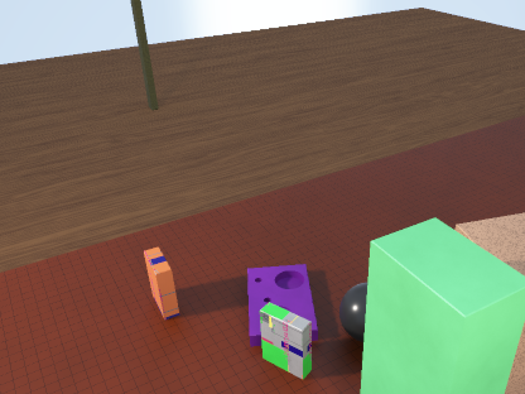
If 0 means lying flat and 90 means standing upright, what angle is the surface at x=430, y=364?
90°

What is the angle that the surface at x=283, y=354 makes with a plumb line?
0°

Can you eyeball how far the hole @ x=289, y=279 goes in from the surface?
11 millimeters

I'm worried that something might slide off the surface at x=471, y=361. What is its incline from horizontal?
90°

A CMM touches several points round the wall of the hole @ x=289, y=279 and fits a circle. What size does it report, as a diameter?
38 millimeters

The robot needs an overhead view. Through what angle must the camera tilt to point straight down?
61°

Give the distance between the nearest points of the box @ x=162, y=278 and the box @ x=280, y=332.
126 millimeters

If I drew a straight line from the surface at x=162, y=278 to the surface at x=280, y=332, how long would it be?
159 millimeters

